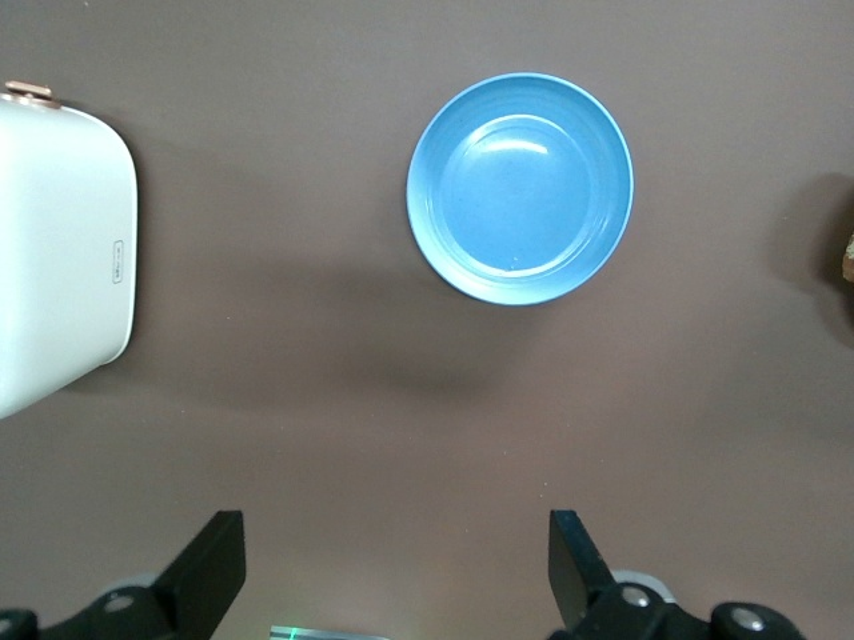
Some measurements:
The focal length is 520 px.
- A card covers exactly one half of the image, left or right. Which half must it be if the white toaster is hidden?
- left
- Reading the camera's view from left to right, is the gripper reached after the white toaster?
- yes
